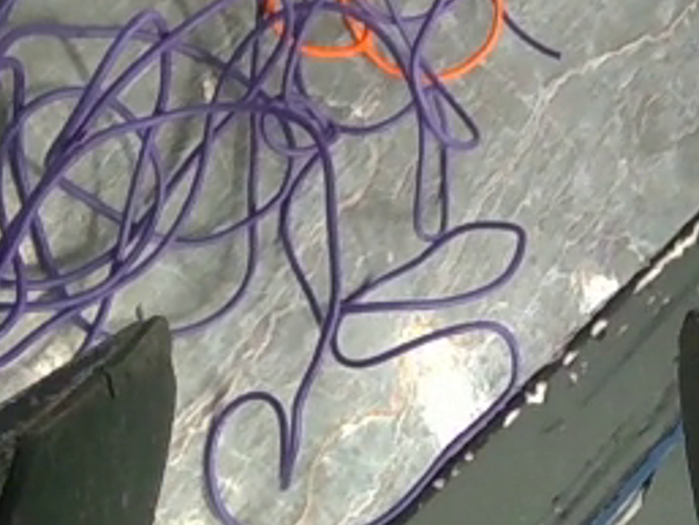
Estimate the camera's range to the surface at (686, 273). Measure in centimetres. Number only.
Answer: 35.0
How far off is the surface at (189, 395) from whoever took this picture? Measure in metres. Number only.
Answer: 0.236
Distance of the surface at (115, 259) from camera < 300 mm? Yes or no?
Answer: Yes.
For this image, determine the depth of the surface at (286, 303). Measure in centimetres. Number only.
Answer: 24.7
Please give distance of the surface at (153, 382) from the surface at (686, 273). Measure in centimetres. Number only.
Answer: 25.1
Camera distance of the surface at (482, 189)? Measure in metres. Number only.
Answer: 0.282
